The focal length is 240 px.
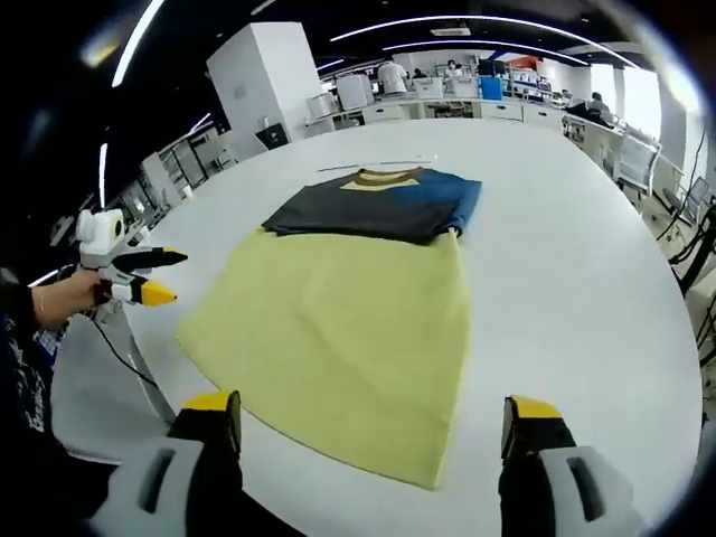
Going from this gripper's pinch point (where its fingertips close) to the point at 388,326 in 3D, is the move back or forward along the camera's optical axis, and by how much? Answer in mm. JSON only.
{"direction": "forward", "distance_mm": 65}

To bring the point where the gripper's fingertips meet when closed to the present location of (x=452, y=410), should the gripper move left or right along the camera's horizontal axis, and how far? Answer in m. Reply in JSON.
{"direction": "right", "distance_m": 0.044}

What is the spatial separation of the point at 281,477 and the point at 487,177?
471 millimetres

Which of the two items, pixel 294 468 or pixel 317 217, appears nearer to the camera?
pixel 294 468

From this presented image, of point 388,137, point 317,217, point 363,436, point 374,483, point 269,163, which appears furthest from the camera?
point 269,163

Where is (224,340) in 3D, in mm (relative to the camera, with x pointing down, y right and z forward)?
(61, -163, 226)

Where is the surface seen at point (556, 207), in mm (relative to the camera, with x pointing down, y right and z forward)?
(-114, 270, 245)

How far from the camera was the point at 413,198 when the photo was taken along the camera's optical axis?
31.6 centimetres

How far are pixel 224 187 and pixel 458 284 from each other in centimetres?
108.5

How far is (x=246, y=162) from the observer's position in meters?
1.189

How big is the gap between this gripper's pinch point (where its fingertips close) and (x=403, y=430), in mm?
41

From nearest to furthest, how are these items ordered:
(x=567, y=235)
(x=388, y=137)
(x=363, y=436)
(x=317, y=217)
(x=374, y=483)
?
(x=374, y=483), (x=363, y=436), (x=567, y=235), (x=317, y=217), (x=388, y=137)

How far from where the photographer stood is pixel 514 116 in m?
1.374

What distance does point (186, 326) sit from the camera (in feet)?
0.863

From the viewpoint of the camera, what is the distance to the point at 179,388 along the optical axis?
0.629 ft

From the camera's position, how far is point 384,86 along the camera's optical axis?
299.2cm

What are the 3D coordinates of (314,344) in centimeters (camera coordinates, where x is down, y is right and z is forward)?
(5.0, -4.7, 19.7)

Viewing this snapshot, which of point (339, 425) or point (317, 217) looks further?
point (317, 217)

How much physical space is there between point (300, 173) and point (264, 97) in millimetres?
2519

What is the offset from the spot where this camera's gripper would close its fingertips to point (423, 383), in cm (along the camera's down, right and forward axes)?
(1.2, 2.7, 2.5)

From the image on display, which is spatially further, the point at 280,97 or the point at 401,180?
the point at 280,97

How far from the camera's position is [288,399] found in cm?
16.6

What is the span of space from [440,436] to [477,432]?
0.081 ft

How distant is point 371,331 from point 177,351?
27.2 centimetres

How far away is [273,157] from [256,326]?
3.422 ft

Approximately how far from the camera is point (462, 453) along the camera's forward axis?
0.112 m

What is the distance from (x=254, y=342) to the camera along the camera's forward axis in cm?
21.4
